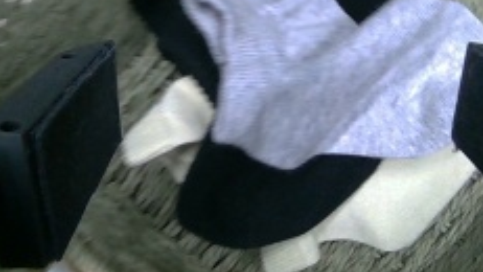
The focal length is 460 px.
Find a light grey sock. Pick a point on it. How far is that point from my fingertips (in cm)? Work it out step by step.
Where the fingertips would meet: pixel (297, 77), depth ≈ 11.2 cm
Light grey sock: pixel (339, 86), depth ≈ 15.4 cm
Forward = object depth - fingertip depth = 15.4 - 11.2 = 4.2 cm
Right of the fingertips ≈ 1.8 cm
Down from the fingertips ≈ 0.4 cm
Straight-line distance = √(forward² + right² + down²) = √(4.2² + 1.8² + 0.4²) = 4.6 cm
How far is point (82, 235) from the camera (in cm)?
15.8
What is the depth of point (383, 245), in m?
0.195
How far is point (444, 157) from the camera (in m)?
0.192
